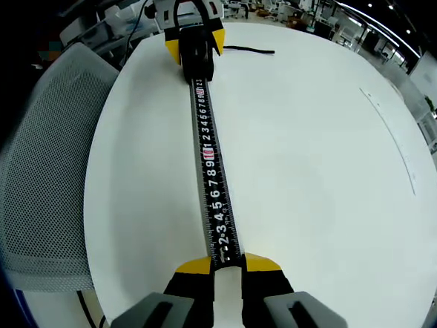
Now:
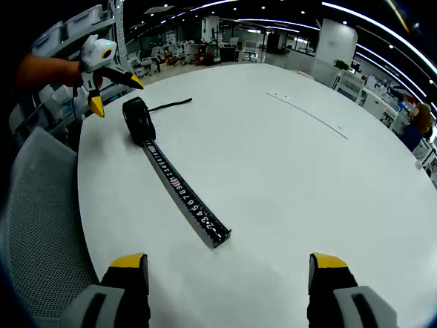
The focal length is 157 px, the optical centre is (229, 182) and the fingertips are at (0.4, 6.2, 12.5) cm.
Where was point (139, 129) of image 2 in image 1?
[192, 62]
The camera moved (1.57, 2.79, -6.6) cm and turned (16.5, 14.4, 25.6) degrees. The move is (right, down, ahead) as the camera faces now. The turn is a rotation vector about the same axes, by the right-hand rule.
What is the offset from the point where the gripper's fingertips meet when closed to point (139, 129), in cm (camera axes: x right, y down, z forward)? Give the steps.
In image 1: (192, 62)
Lens distortion: too large to triangulate
Estimated depth ≈ 24.5 cm
Right of the camera ≈ -16.8 cm
Down from the camera ≈ -9.8 cm
From the fingertips = (right, down, depth) − fingertips = (-16.8, -9.8, 24.5) − (0.4, 6.2, 12.5) = (-17.2, -16.0, 12.0) cm
Would the fingertips close on that exact spot? no
